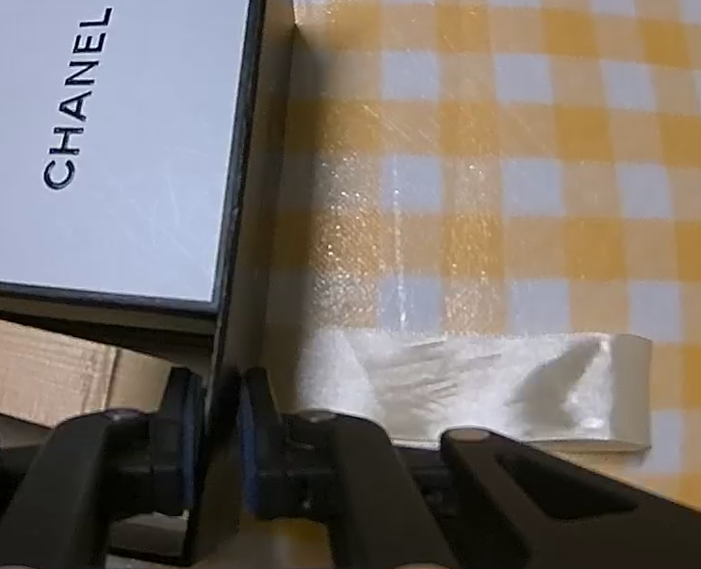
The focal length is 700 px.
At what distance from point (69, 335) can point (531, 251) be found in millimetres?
137

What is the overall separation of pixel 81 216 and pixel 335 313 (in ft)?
0.26

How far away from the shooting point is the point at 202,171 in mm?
169

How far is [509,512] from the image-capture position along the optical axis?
72 mm

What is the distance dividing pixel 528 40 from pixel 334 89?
0.07 meters

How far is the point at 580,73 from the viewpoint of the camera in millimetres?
227

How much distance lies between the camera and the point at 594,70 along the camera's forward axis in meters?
0.23

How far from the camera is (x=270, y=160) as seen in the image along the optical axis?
0.648ft

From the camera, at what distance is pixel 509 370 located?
0.659 feet

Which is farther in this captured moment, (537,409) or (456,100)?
(456,100)

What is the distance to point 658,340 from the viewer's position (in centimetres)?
20.7

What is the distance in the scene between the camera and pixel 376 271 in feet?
0.70

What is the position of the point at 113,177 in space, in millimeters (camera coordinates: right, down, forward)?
(-59, -27, 169)

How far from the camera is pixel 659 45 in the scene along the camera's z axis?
229 mm

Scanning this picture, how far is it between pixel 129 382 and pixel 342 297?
0.07 meters

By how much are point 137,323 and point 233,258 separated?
34 millimetres

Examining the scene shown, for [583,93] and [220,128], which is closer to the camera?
[220,128]

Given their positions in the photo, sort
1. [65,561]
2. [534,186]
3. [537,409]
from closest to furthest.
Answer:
1. [65,561]
2. [537,409]
3. [534,186]

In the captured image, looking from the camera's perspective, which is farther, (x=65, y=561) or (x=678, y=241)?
(x=678, y=241)

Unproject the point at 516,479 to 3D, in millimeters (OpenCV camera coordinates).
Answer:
(21, 24, 84)

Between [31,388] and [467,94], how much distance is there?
0.529ft

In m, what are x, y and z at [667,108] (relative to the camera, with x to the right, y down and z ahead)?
(0.113, -0.057, 0.224)

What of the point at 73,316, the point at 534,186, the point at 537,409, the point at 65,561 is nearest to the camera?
the point at 65,561
